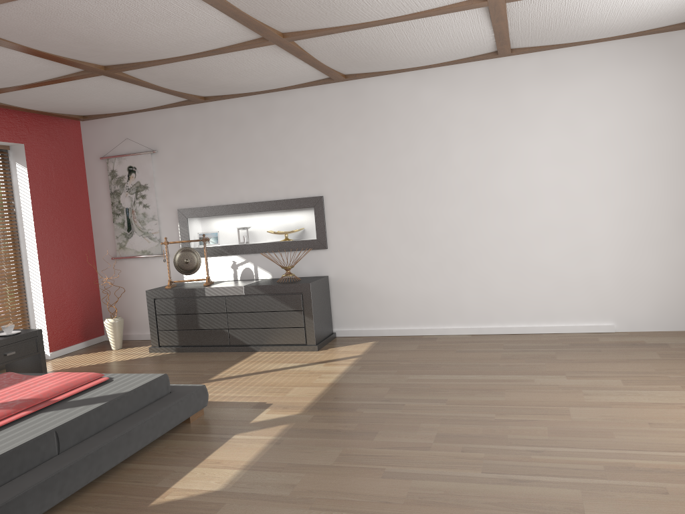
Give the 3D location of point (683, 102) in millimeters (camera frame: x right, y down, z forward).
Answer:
(2715, -1226, 4716)

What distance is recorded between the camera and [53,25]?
3219 mm

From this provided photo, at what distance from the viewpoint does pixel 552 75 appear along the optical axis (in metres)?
4.98

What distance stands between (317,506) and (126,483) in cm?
100

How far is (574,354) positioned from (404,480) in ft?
7.69

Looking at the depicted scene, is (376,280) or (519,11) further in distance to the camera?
(376,280)

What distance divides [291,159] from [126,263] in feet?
7.28

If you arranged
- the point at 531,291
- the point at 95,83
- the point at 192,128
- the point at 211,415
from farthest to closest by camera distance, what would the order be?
the point at 192,128, the point at 531,291, the point at 95,83, the point at 211,415

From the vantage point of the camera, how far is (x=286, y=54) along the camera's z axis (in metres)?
4.30

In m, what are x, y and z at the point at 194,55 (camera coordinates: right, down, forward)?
(-1.02, -1.39, 4.09)

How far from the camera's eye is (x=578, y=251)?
5.06 m

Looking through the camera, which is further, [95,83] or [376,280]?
[376,280]

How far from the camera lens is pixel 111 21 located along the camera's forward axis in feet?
10.5

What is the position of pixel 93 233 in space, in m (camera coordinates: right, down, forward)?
(-2.73, -0.25, 6.51)

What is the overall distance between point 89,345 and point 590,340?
4.96 m

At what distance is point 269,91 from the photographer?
215 inches

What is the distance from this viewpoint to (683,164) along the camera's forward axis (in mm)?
4758

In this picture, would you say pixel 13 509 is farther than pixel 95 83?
No

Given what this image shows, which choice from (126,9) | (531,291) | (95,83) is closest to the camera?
(126,9)

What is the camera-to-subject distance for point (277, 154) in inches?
228

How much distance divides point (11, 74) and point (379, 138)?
9.74ft

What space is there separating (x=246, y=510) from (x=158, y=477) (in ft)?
2.06

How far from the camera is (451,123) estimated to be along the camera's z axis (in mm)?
5263
